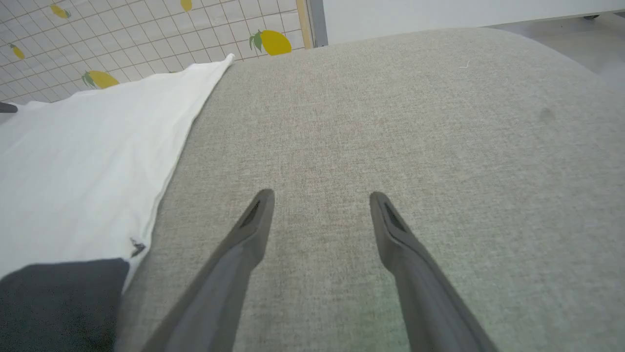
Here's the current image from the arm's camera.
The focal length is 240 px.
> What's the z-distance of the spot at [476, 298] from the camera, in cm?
8.7 centimetres
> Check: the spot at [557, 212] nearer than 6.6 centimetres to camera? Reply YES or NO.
NO
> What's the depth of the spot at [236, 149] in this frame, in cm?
15.5 centimetres
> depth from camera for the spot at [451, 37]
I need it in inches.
9.4 inches
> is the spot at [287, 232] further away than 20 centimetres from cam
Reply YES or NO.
NO
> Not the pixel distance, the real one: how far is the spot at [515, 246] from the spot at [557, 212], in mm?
31 millimetres
